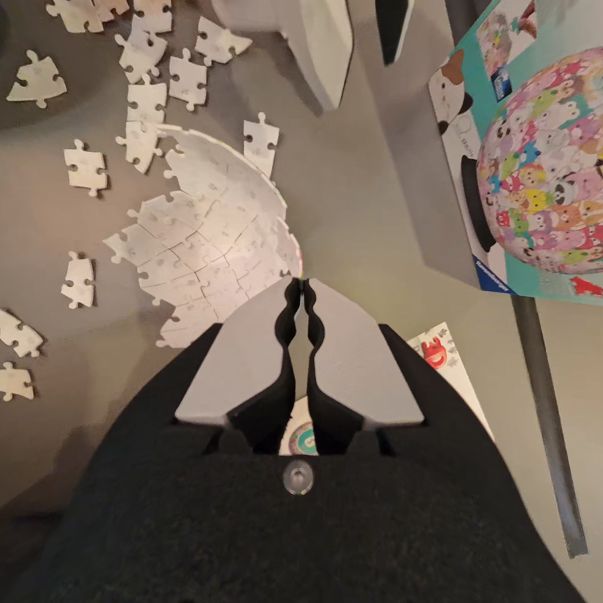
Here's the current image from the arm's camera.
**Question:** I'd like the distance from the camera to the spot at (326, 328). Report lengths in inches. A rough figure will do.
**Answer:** 4 in

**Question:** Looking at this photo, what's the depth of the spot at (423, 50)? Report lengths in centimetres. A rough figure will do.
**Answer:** 21 cm

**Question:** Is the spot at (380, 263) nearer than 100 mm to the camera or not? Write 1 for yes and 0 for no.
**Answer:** 0

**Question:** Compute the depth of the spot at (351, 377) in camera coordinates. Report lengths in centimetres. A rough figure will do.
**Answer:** 7 cm

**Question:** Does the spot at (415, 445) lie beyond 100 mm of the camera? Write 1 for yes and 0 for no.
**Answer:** 0

